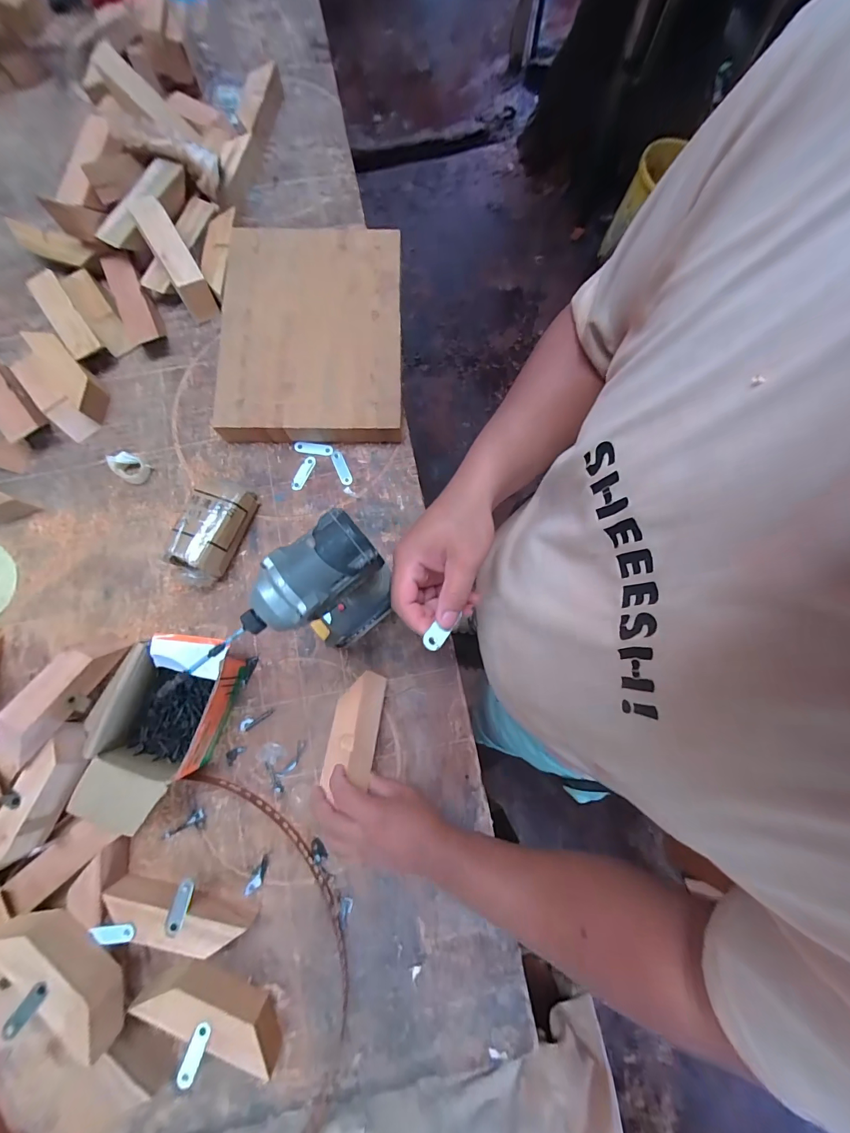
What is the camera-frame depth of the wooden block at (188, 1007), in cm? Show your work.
Edge pixels: (143, 989), (279, 1056)
Real span parallel to the image plane ≈ 15.9 cm
Apparent span = √((279 − 143)² + (1056 − 989)²) = 152 px
Focal length ≈ 400 px
Depth = focal length × real span ÷ apparent span = 400 × 15.9 ÷ 152 = 41.8 cm
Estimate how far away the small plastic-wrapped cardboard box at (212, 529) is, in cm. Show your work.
Edge pixels: (242, 491), (196, 586)
Real span parallel to the image plane ≈ 14.1 cm
Apparent span = √((242 − 196)² + (586 − 491)²) = 106 px
Depth = focal length × real span ÷ apparent span = 400 × 14.1 ÷ 106 = 53.2 cm
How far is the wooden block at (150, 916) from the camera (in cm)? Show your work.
Edge pixels: (102, 894), (248, 929)
Real span parallel to the image plane ≈ 16.5 cm
Apparent span = √((248 − 102)² + (929 − 894)²) = 150 px
Depth = focal length × real span ÷ apparent span = 400 × 16.5 ÷ 150 = 44.0 cm
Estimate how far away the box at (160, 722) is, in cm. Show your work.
Edge pixels: (201, 637), (104, 831)
Real span parallel to the image plane ≈ 25.5 cm
Apparent span = √((201 − 104)² + (831 − 637)²) = 217 px
Depth = focal length × real span ÷ apparent span = 400 × 25.5 ÷ 217 = 47.0 cm
